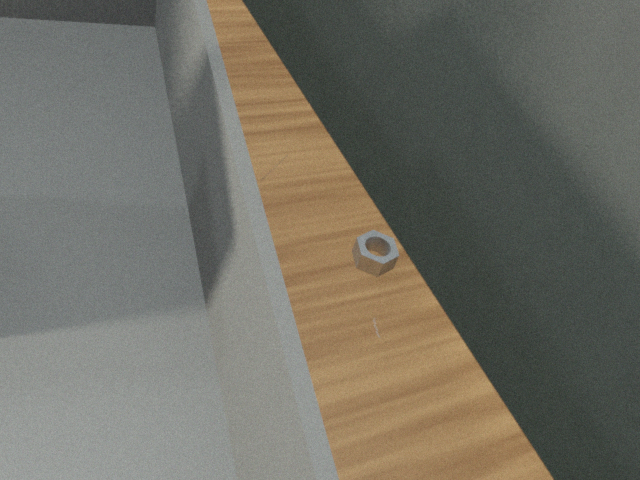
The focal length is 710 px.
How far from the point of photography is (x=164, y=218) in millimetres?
279

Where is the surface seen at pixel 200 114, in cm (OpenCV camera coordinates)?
(-4.2, -4.4, 25.1)

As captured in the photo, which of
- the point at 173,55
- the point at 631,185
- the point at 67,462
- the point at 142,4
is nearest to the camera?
the point at 67,462

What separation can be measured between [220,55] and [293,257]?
86mm

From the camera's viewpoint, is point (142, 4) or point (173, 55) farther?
point (142, 4)

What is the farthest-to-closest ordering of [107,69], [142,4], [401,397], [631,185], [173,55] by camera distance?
1. [631,185]
2. [142,4]
3. [107,69]
4. [173,55]
5. [401,397]

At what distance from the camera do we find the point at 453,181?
548mm

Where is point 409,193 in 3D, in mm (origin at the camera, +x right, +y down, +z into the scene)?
(76, -39, 604)

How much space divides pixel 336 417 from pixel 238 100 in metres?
0.17

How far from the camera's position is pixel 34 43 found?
13.24 inches

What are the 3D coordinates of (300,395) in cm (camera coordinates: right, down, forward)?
(-0.4, 3.3, 15.4)

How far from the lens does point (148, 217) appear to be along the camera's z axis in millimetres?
277

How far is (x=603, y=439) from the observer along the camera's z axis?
45.3cm

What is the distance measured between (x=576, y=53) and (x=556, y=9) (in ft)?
0.10

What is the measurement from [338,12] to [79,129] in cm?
41.1

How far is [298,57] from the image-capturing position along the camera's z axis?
0.75 meters

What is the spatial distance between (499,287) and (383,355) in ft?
0.92

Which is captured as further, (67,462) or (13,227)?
(13,227)

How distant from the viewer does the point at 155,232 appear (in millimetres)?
273

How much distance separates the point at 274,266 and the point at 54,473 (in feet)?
0.30

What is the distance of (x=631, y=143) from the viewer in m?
0.40

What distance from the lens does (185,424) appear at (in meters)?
0.22
